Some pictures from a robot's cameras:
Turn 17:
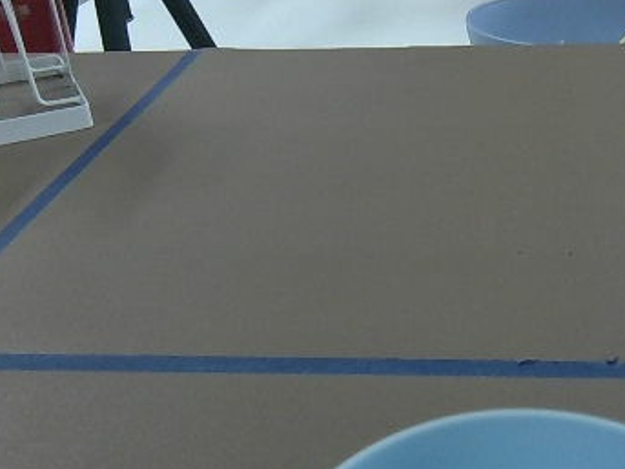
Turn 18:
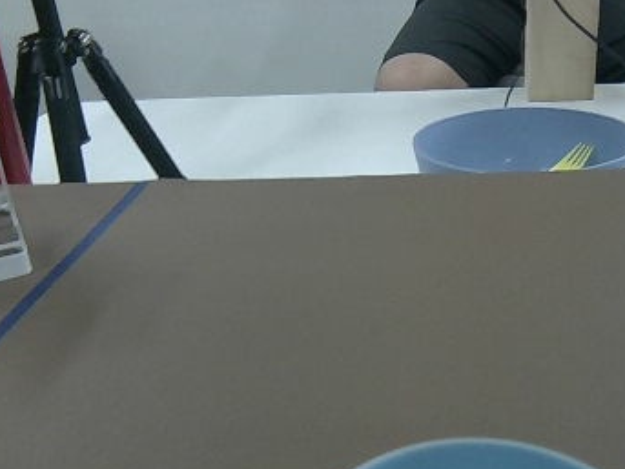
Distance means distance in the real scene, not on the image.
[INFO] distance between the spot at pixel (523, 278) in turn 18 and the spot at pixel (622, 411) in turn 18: 136 millimeters
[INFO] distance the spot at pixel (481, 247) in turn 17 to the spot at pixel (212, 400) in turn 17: 141 millimeters
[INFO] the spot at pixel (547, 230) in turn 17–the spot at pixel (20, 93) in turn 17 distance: 377 millimeters
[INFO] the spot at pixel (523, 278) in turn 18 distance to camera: 474 millimeters
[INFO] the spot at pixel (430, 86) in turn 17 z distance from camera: 563 millimeters
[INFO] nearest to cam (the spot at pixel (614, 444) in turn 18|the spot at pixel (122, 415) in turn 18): The spot at pixel (614, 444) in turn 18
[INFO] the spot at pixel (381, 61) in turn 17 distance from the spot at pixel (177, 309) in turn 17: 330 millimeters
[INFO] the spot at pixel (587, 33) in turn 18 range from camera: 1140 millimeters
